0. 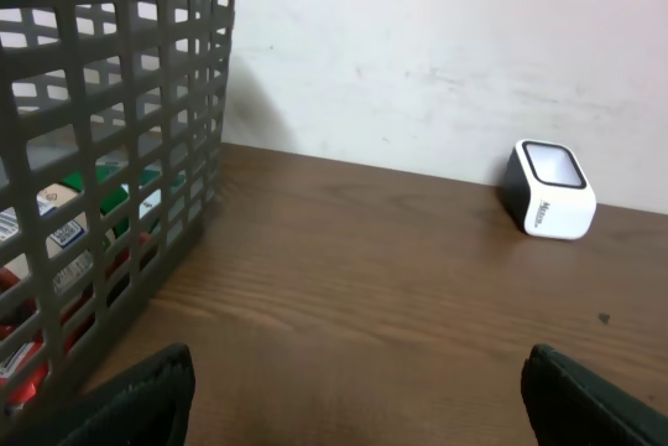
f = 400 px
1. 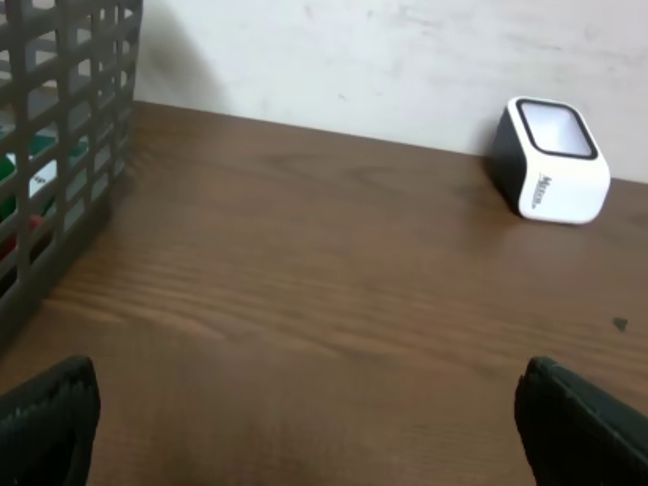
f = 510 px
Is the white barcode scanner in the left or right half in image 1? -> Right.
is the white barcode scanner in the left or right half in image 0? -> Right.
